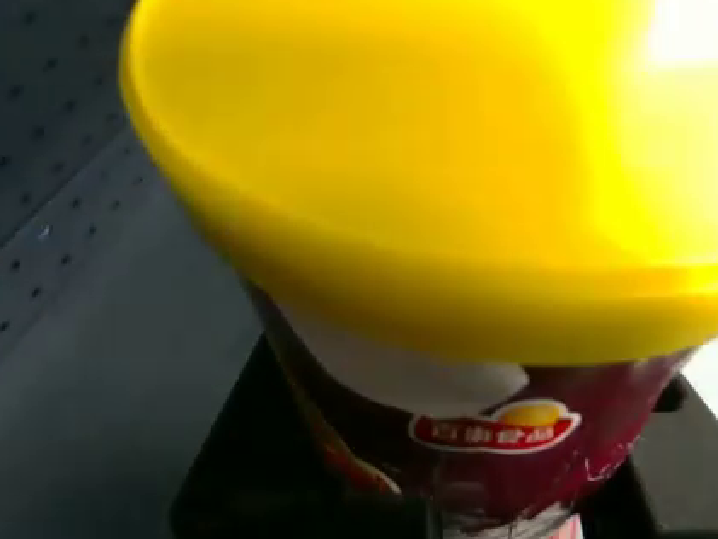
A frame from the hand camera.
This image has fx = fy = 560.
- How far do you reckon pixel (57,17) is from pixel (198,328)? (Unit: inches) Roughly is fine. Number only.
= 7
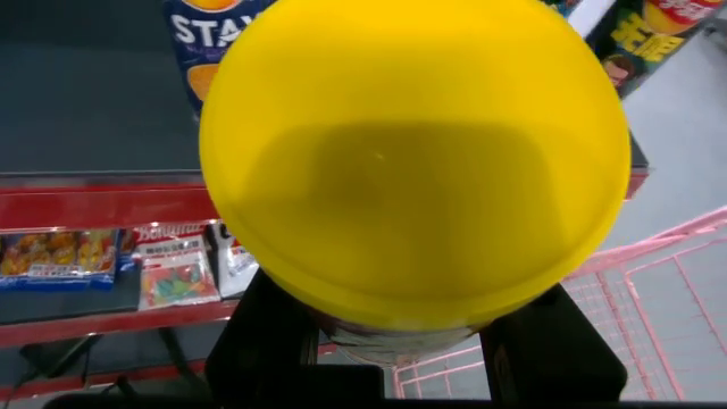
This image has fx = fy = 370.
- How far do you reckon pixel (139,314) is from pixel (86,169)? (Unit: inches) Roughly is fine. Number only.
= 17
